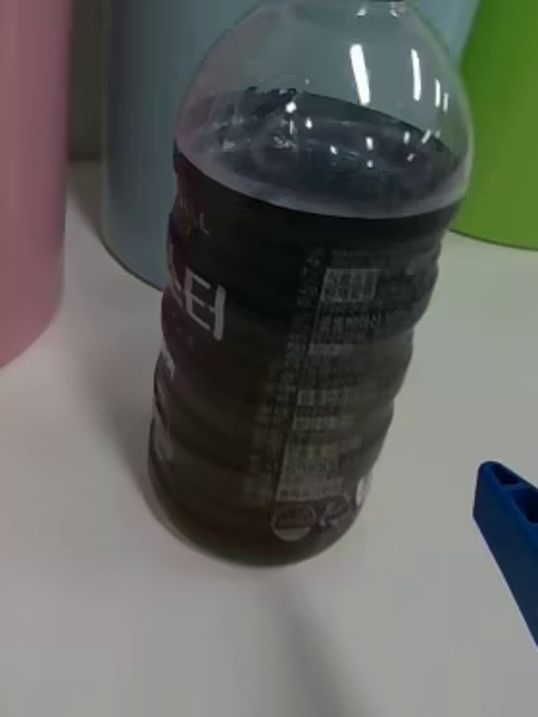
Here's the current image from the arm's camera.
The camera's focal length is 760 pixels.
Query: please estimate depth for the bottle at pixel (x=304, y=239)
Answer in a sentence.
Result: The bottle at pixel (x=304, y=239) has a depth from the camera of 15.4 centimetres.
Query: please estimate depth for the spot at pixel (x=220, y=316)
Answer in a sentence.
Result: The spot at pixel (x=220, y=316) has a depth from the camera of 17.4 centimetres.
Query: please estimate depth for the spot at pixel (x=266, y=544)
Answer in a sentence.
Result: The spot at pixel (x=266, y=544) has a depth from the camera of 21.9 centimetres.
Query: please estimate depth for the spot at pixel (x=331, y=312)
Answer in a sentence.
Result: The spot at pixel (x=331, y=312) has a depth from the camera of 16.6 centimetres.
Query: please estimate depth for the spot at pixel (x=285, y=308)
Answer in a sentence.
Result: The spot at pixel (x=285, y=308) has a depth from the camera of 16.6 centimetres.
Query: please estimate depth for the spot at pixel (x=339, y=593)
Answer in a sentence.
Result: The spot at pixel (x=339, y=593) has a depth from the camera of 22.5 centimetres.
